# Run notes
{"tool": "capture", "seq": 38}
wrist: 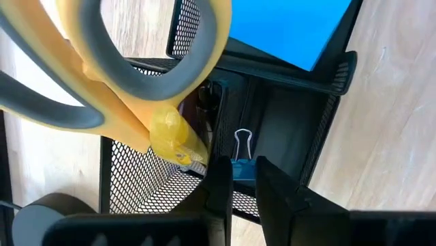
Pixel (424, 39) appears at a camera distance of 14 centimetres.
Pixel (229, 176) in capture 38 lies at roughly 8 centimetres from the camera.
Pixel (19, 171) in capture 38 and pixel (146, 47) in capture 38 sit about 26 centimetres from each other.
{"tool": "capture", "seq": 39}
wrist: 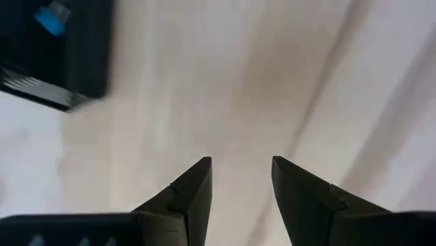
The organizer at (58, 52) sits 16 centimetres from the camera.
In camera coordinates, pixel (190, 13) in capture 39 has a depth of 14 centimetres.
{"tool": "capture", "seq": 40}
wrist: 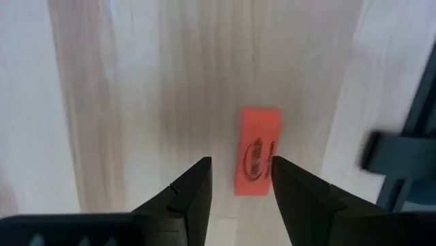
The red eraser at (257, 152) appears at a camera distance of 13 centimetres.
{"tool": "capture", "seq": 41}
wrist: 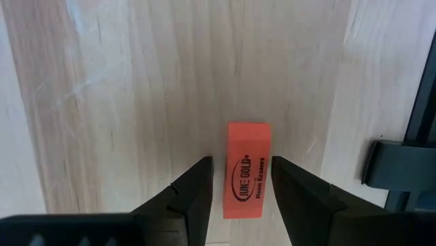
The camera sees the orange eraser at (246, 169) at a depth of 11 centimetres.
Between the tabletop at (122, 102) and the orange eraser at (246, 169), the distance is 7 centimetres.
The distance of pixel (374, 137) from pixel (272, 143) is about 5 centimetres.
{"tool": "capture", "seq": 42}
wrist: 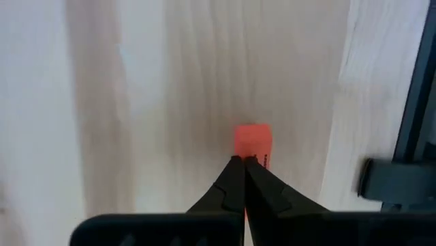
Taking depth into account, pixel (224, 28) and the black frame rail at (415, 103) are 12 centimetres apart.
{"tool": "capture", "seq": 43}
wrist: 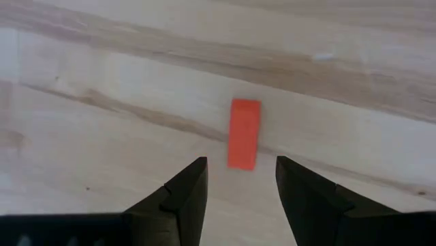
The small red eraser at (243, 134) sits 16 centimetres from the camera.
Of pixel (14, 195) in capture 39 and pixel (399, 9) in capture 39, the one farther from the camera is pixel (14, 195) in capture 39.
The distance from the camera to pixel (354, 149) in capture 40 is 13 centimetres.
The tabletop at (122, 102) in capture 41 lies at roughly 10 centimetres from the camera.
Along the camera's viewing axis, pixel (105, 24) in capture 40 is 10 centimetres out.
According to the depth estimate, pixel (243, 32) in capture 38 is 15 centimetres from the camera.
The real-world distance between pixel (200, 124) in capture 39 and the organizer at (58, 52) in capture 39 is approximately 12 centimetres.
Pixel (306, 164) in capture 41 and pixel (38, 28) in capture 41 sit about 13 centimetres from each other.
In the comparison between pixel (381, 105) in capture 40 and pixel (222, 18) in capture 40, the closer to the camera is pixel (222, 18) in capture 40.
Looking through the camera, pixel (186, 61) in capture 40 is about 11 centimetres away.
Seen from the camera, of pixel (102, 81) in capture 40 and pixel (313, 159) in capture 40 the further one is pixel (313, 159) in capture 40.
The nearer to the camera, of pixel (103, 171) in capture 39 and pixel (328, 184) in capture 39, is pixel (328, 184) in capture 39.
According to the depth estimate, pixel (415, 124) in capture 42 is 13 centimetres from the camera.
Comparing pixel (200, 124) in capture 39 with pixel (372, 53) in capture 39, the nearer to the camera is pixel (372, 53) in capture 39.
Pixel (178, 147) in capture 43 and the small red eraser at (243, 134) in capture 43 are 6 centimetres apart.
